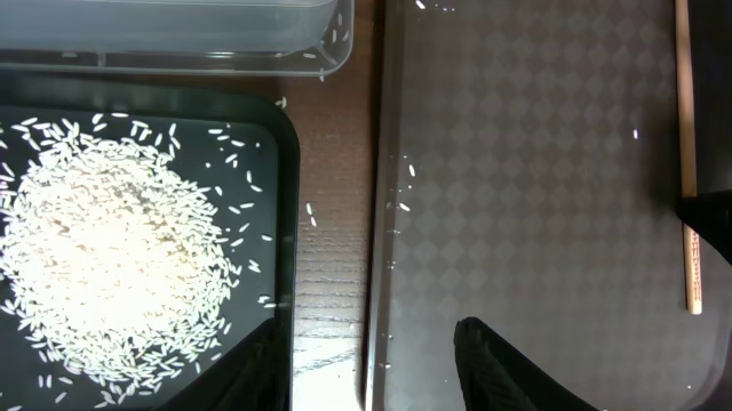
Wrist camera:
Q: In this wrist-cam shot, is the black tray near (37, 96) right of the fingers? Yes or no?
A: No.
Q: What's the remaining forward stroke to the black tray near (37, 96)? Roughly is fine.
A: 11 centimeters.
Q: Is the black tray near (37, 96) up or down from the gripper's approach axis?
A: Up.
